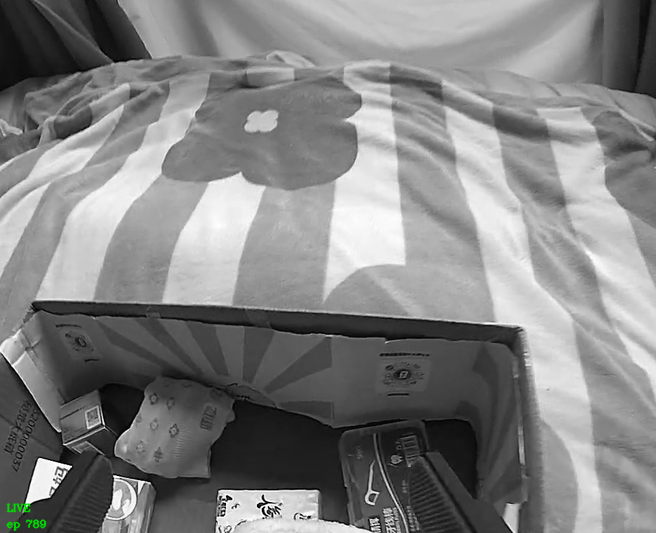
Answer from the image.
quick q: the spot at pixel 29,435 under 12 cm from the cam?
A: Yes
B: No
B: No

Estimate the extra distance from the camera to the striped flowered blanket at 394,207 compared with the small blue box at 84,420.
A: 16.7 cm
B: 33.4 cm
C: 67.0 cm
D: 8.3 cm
A: 16.7 cm

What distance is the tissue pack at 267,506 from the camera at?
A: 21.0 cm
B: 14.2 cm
A: 21.0 cm

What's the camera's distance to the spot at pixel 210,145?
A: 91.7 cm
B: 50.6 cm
B: 50.6 cm

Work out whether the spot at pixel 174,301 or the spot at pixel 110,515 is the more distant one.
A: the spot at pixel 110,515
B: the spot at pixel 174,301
B: the spot at pixel 174,301

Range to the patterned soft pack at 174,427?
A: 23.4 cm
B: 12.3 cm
A: 23.4 cm

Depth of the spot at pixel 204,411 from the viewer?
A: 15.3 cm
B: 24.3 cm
B: 24.3 cm

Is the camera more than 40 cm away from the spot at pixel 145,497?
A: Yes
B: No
B: No

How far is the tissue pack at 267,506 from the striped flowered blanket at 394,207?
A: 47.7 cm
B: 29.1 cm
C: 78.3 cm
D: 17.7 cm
B: 29.1 cm

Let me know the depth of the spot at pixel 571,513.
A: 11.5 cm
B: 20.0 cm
B: 20.0 cm

